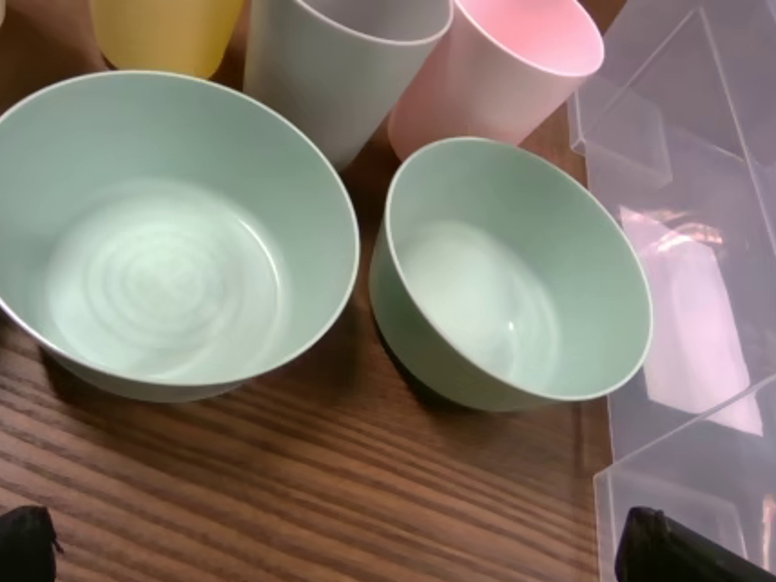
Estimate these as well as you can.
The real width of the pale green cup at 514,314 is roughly eleven centimetres.
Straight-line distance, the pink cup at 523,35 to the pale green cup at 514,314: thirteen centimetres.
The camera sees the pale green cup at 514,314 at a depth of twenty-seven centimetres.
